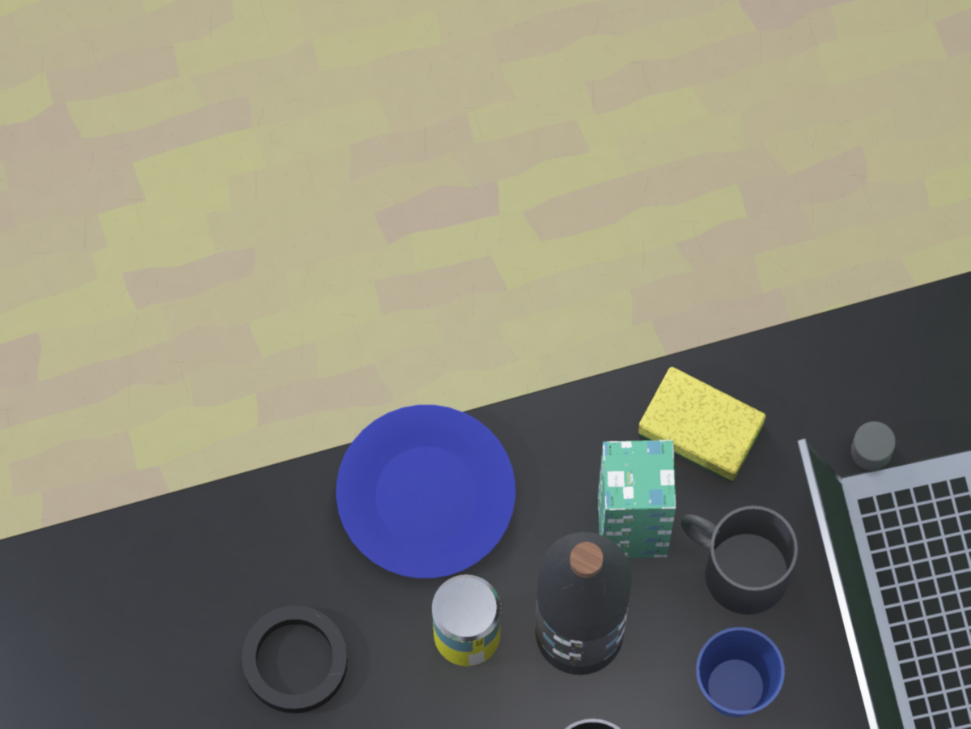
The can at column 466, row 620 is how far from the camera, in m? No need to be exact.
3.7m
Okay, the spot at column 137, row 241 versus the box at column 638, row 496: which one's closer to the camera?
The box at column 638, row 496
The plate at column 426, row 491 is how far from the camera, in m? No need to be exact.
3.8m
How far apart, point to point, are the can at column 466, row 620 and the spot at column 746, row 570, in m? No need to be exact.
0.3m
